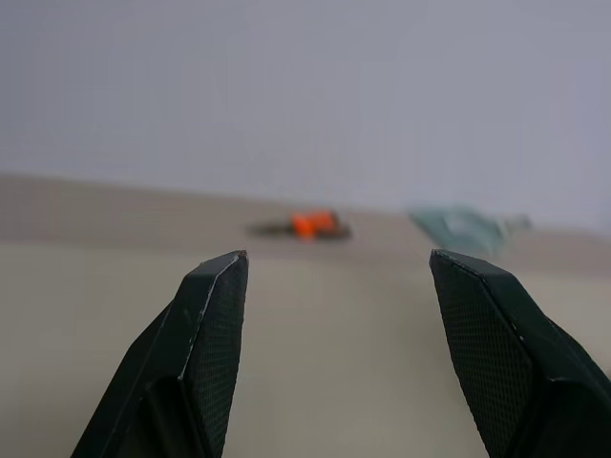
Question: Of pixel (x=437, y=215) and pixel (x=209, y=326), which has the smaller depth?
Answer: Measured from the camera, the closer of pixel (x=437, y=215) and pixel (x=209, y=326) is pixel (x=209, y=326).

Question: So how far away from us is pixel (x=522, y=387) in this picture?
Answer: Along the camera's viewing axis, pixel (x=522, y=387) is 2.4 inches out.

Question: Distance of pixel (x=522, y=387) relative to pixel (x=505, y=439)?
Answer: A string stretched from pixel (x=505, y=439) to pixel (x=522, y=387) would measure 0.5 inches.

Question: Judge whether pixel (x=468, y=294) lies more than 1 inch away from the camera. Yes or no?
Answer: Yes.

